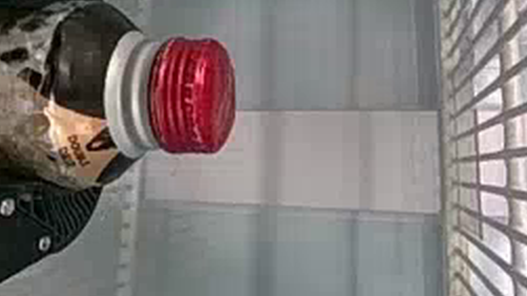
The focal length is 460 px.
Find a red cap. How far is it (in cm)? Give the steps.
Pixel: (192, 68)
Endpoints: (192, 40), (192, 152)
Size in pixels = 152 - 40 = 112 px
True size ≈ 3.3 cm
Distance = focal length * true size / size in pixels = 460 * 3.3 / 112 = 13.6 cm
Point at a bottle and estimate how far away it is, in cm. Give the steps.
Pixel: (19, 95)
Endpoints: (52, 5), (52, 181)
Size in pixels = 181 - 5 = 176 px
True size ≈ 5.4 cm
Distance = focal length * true size / size in pixels = 460 * 5.4 / 176 = 14.1 cm
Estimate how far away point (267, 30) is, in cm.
44.1
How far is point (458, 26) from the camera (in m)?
0.344
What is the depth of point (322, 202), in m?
0.386
